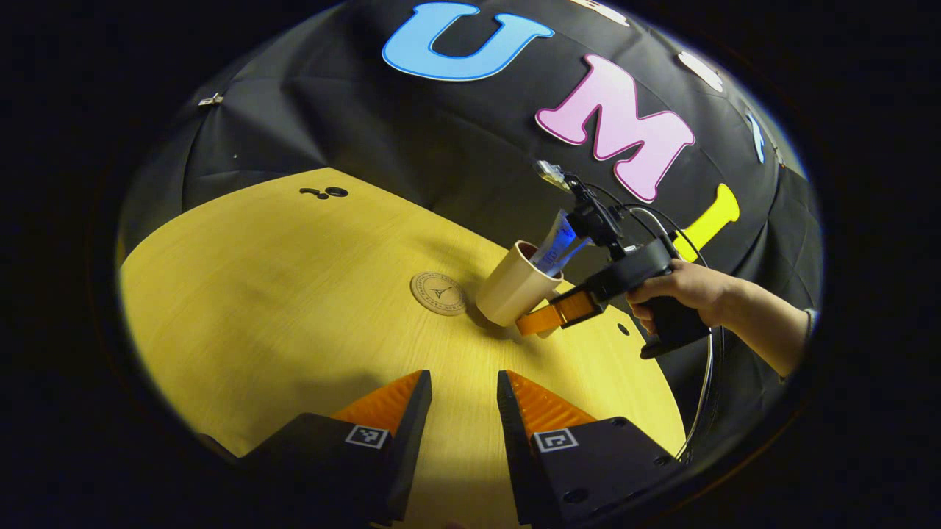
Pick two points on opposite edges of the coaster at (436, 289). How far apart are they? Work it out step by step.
True size ≈ 8.9 cm
Edge pixels: (412, 280), (465, 306)
Size in the image = sqrt((465 - 412)^2 + (306 - 280)^2) = 59 px
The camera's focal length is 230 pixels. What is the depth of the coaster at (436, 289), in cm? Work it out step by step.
Depth = focal length * true size / size in the image = 230 * 8.9 / 59 = 34.7 cm
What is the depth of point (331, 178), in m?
0.457
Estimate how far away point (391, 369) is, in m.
0.203
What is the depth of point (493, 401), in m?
0.222
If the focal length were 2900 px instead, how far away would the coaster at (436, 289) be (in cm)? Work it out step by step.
Depth = focal length * true size / size in the image = 2900 * 8.9 / 59 = 437.5 cm
